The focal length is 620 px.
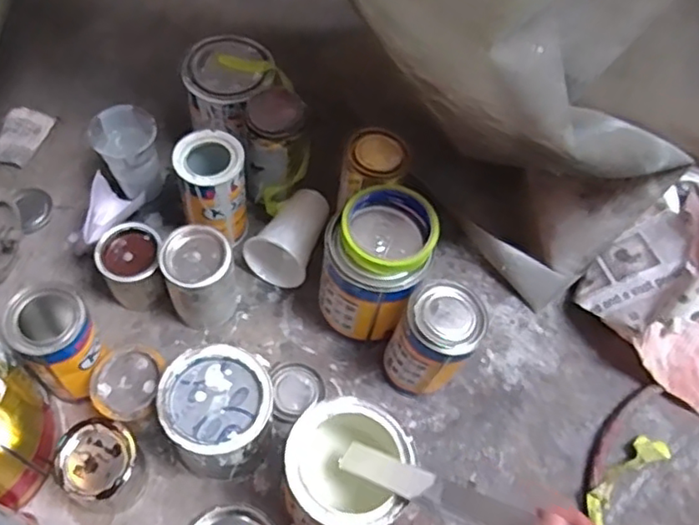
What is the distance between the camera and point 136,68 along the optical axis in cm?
89.3

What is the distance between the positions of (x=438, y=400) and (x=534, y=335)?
0.485 ft

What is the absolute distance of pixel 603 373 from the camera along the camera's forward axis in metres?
0.719

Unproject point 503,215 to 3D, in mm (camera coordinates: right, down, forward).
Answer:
(192, -59, 811)

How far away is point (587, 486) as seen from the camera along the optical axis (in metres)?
0.639

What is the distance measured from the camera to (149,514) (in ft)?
1.905

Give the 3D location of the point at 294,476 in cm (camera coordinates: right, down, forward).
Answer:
(-4.6, 17.3, 49.4)

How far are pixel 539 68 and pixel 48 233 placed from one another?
59.3 centimetres

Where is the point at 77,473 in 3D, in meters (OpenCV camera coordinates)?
(-0.250, 0.194, 0.537)

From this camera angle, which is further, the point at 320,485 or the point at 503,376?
the point at 503,376

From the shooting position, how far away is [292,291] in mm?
720

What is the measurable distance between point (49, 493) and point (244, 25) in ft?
2.328

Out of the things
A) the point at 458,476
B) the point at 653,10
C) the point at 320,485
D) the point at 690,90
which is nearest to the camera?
the point at 653,10

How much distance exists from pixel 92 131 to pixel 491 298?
509mm

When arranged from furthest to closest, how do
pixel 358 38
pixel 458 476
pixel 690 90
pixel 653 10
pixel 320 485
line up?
pixel 358 38 > pixel 690 90 > pixel 458 476 > pixel 320 485 > pixel 653 10

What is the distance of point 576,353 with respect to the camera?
0.730m

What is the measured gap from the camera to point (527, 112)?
17.69 inches

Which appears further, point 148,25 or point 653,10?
point 148,25

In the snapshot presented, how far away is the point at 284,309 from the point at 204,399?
193 mm

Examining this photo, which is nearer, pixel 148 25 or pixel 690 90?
pixel 690 90

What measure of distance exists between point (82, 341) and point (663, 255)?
2.027ft

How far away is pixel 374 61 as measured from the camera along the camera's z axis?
34.81 inches

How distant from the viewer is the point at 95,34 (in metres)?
0.933
